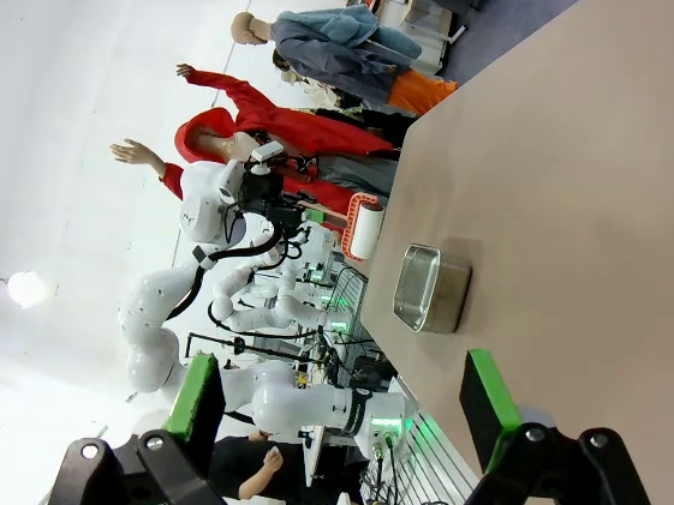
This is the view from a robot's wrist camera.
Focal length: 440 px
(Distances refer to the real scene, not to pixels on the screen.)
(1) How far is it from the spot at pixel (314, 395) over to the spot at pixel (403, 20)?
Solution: 440.5 centimetres
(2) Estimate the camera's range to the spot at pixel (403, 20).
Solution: 428.1 centimetres
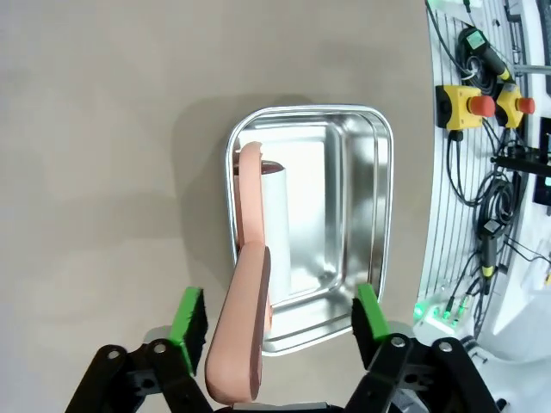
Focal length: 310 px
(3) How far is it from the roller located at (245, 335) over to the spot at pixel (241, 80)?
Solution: 18.6 centimetres
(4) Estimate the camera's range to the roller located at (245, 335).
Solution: 11.1 centimetres
